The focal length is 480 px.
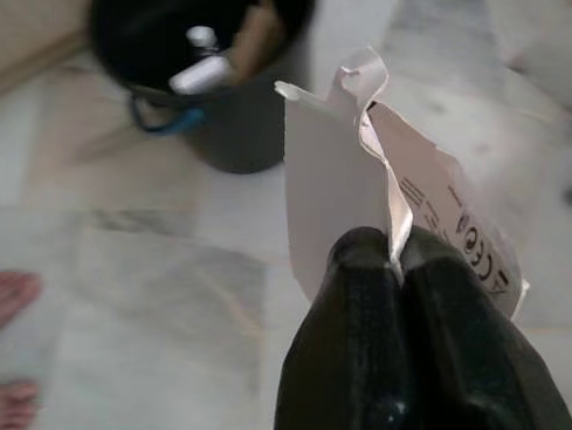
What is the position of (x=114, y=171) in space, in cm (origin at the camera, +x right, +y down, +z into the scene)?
(-31.3, -7.8, 89.2)

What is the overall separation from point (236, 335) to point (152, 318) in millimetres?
149

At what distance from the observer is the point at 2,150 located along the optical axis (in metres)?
0.93

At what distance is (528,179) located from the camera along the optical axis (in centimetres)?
80.3

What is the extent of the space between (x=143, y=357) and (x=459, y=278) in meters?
0.79

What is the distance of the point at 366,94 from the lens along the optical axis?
109 mm

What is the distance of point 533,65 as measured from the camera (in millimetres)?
845

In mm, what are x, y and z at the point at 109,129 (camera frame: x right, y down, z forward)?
(-330, -159, 915)

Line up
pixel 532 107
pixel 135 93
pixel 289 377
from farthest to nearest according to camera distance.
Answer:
1. pixel 532 107
2. pixel 135 93
3. pixel 289 377

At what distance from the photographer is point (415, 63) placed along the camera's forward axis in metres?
0.87

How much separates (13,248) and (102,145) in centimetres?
23.8

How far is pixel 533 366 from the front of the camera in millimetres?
60

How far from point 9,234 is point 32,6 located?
15.54 inches

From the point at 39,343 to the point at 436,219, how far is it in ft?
2.83

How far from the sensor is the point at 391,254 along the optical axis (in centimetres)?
7.6

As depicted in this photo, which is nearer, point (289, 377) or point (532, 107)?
point (289, 377)

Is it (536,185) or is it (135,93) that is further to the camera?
(536,185)

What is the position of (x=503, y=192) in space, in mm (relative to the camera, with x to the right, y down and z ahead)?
(375, -37, 801)

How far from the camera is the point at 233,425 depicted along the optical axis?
718 millimetres

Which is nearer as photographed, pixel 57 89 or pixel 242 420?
pixel 242 420

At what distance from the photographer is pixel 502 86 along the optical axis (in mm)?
841

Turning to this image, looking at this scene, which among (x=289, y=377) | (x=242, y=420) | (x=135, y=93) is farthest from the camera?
(x=242, y=420)

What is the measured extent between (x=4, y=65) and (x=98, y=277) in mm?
421
